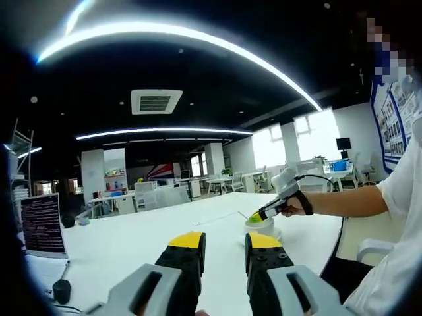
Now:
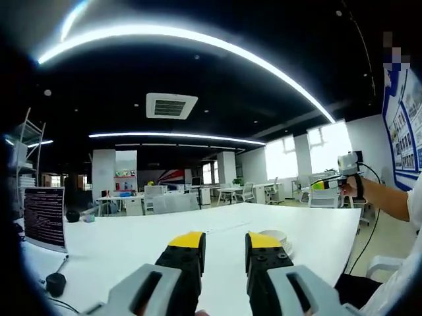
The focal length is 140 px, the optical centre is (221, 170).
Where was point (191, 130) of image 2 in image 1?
[177, 123]
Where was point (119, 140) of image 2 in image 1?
[106, 140]
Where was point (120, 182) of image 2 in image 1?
[111, 181]
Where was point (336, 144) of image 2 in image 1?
[324, 131]
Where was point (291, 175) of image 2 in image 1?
[279, 163]
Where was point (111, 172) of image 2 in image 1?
[100, 172]
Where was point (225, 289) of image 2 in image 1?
[219, 276]
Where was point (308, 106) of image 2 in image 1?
[294, 95]
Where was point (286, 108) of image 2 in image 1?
[272, 98]
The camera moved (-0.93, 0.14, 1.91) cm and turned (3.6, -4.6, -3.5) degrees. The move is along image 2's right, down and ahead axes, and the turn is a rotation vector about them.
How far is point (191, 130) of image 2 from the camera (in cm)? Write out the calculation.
Same point in image 1: (177, 123)
Lens distortion: too large to triangulate
Estimated depth ≈ 402.2 cm
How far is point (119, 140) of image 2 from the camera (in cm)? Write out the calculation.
Same point in image 1: (106, 140)
Lens distortion: too large to triangulate
Estimated depth ≈ 388.4 cm
